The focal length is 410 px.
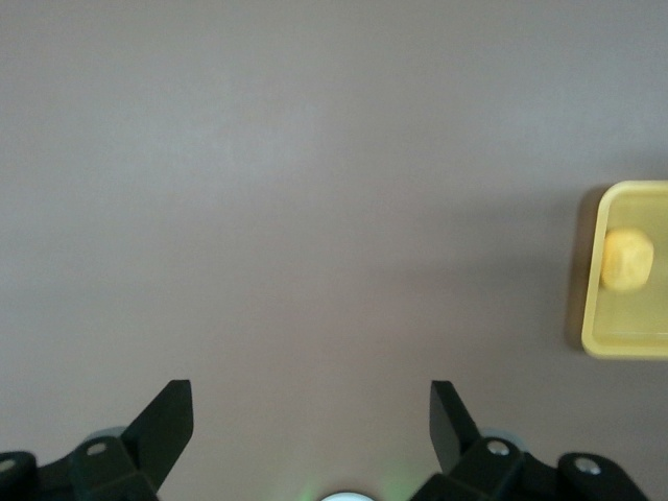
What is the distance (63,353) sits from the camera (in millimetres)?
688

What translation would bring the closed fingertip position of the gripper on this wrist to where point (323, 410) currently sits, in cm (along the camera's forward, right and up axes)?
(51.7, -1.4, -20.1)

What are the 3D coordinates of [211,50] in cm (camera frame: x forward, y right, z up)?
(57.5, -18.0, 29.3)

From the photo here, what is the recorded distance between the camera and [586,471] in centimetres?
9.3

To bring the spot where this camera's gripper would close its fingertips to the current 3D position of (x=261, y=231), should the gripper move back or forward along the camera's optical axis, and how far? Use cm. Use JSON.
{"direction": "forward", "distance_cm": 46.1}

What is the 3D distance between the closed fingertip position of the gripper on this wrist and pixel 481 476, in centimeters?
8.4

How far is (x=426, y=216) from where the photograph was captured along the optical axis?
607 mm

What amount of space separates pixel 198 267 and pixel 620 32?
689 mm

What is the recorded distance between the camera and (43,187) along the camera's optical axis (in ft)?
2.068

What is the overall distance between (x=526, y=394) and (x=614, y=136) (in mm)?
412

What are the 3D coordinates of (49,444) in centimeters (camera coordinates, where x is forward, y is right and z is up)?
(72.7, -52.1, -34.3)

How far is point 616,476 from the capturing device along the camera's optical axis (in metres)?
0.093

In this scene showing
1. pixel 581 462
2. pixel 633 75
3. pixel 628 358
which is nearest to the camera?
pixel 581 462

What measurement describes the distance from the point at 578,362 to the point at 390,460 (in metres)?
0.348

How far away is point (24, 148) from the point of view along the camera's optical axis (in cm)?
62.0

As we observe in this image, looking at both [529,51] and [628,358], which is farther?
[628,358]

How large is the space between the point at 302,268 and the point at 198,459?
1.318 feet

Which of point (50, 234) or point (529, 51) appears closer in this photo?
point (529, 51)

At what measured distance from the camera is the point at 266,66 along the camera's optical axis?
0.576 metres

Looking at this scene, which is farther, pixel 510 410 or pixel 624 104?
pixel 510 410

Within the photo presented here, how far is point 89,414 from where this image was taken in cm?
71.1

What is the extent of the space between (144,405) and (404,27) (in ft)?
2.406

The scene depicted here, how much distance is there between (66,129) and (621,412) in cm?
98.0

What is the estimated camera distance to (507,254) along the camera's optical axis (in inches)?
24.05

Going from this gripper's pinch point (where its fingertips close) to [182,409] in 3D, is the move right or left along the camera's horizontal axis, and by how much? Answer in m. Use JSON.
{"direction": "left", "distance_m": 0.045}

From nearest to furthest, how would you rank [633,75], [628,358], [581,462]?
[581,462] → [633,75] → [628,358]

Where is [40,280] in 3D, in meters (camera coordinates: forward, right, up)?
(0.663, -0.492, -0.042)
